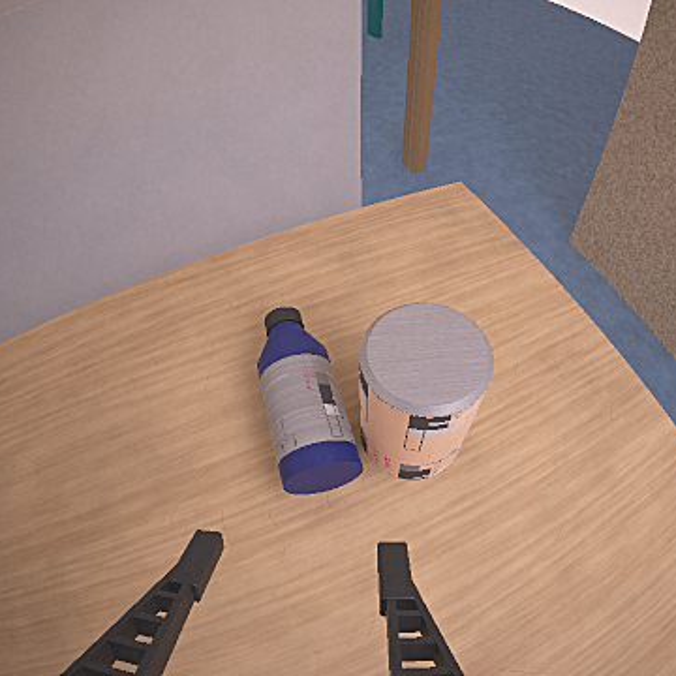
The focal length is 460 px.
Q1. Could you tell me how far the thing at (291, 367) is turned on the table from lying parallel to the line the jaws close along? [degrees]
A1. 72

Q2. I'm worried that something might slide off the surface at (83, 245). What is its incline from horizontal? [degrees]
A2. 90

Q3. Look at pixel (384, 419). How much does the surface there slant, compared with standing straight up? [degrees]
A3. 0

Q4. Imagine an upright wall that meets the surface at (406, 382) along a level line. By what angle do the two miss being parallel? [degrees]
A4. 90

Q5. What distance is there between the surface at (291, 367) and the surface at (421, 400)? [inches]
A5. 4.3

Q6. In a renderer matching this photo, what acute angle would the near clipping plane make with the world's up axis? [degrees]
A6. 54

